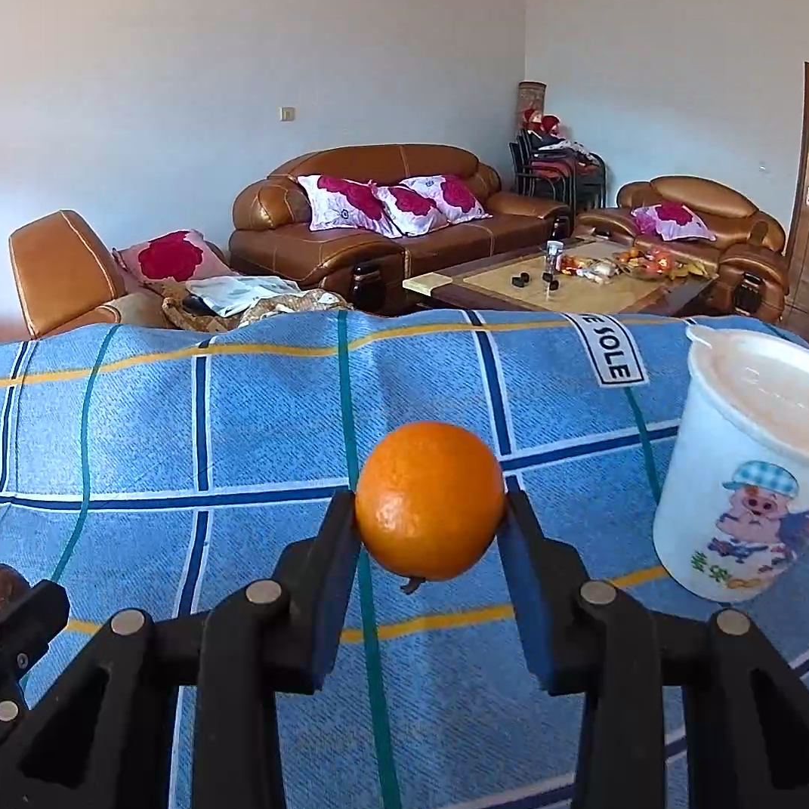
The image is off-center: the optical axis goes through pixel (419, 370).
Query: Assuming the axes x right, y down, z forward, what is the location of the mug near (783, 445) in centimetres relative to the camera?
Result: 11.5, 2.0, 11.6
